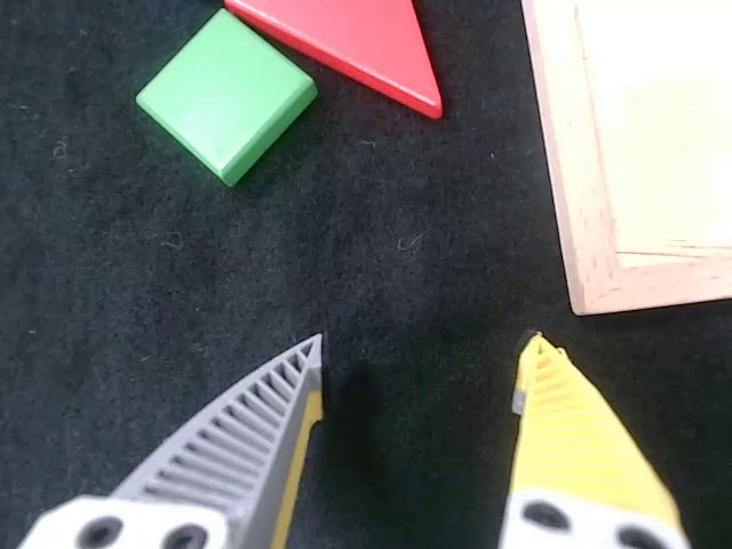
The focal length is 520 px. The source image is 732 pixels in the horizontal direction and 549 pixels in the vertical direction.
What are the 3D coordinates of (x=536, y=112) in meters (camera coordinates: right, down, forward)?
(0.049, -0.041, 0.138)

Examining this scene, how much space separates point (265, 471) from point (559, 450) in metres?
0.051

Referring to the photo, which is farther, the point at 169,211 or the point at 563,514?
the point at 169,211

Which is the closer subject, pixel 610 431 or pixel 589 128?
pixel 610 431

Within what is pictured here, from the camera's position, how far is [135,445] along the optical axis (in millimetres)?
139

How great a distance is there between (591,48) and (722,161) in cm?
4.3

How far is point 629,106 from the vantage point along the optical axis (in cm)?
13.2

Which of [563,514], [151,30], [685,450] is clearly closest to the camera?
[563,514]

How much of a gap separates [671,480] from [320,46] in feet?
0.458

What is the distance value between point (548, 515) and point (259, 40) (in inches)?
4.80

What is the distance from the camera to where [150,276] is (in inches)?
5.61

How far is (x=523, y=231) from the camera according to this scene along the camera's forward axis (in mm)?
135

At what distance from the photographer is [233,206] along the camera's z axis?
14.2cm

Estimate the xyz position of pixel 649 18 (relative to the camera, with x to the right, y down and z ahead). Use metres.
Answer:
(0.076, -0.064, 0.134)

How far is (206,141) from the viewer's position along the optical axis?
5.18 inches

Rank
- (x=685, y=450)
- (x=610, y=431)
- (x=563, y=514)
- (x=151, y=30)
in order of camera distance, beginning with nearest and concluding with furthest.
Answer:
1. (x=563, y=514)
2. (x=610, y=431)
3. (x=685, y=450)
4. (x=151, y=30)

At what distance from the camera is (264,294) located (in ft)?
0.456

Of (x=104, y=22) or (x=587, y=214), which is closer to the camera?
(x=587, y=214)

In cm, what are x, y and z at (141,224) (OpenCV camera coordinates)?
(-5.9, -1.2, 14.5)

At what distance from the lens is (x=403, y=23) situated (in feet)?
0.437

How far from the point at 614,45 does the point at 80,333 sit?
6.33 inches

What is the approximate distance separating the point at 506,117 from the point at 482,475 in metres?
0.093

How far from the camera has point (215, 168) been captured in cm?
13.2
